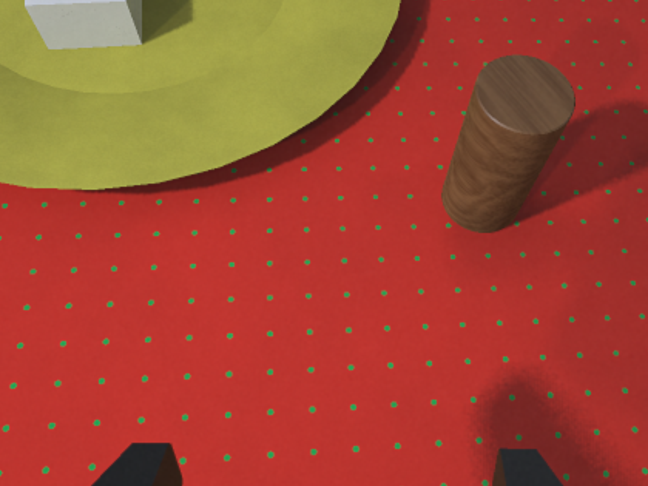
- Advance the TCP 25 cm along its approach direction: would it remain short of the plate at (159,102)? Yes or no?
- no
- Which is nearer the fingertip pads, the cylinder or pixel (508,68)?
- the cylinder
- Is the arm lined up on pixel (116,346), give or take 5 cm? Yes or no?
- no
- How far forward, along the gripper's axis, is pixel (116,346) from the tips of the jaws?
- 8.3 cm
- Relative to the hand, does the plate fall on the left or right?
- left
